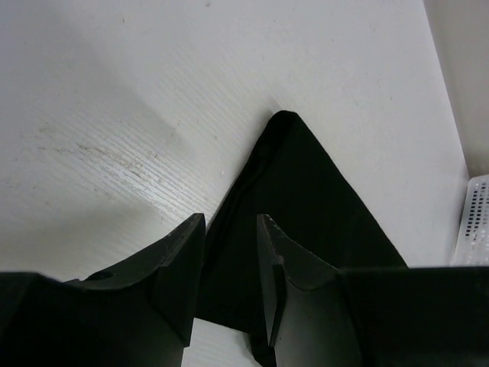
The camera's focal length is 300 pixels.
For alignment with the black fabric at column 289, row 181, would you move the gripper left or right?
right
Ignoring left-right and up-down, how far ahead of the fingers along the approach axis is the black fabric at column 289, row 181? Measure in inches. Roughly is fine. Digits only.
3
